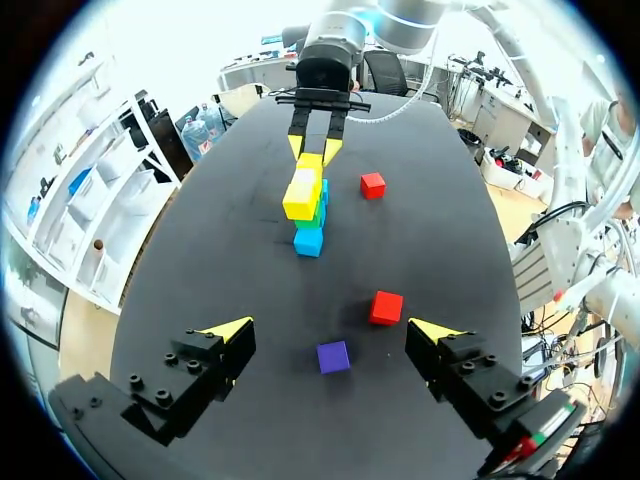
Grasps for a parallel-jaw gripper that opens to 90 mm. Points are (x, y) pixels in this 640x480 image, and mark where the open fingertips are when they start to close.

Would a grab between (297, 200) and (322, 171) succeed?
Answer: No

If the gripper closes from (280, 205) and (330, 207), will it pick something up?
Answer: Yes

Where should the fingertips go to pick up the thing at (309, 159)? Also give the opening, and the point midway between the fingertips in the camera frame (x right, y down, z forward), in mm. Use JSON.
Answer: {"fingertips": [[280, 200], [335, 190]], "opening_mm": 73, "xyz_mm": [-28, -63, 264]}

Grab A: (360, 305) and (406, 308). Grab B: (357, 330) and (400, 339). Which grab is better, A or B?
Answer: A

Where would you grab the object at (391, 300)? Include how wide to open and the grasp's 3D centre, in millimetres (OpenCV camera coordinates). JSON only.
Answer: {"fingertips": [[362, 307], [404, 315]], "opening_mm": 53, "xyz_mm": [64, 79, 235]}

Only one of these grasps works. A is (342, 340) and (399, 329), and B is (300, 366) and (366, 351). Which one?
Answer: B

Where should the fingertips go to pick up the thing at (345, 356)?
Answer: [[310, 361], [356, 353]]

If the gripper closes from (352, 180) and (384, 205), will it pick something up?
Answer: Yes

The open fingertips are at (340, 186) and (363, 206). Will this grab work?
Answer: No

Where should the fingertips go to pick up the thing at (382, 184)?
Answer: [[353, 178], [390, 204]]

